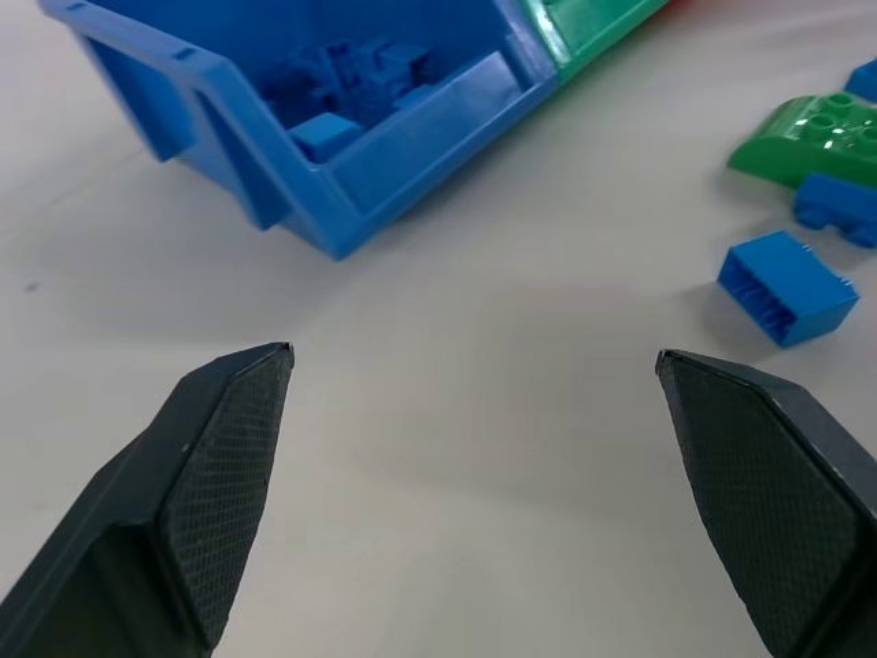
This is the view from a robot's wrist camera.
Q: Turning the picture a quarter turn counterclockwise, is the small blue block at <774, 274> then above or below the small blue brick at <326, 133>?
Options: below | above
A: above
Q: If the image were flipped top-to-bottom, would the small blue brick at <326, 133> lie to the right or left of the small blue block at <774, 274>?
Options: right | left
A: left
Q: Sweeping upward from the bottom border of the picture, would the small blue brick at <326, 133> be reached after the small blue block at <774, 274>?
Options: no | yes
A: yes
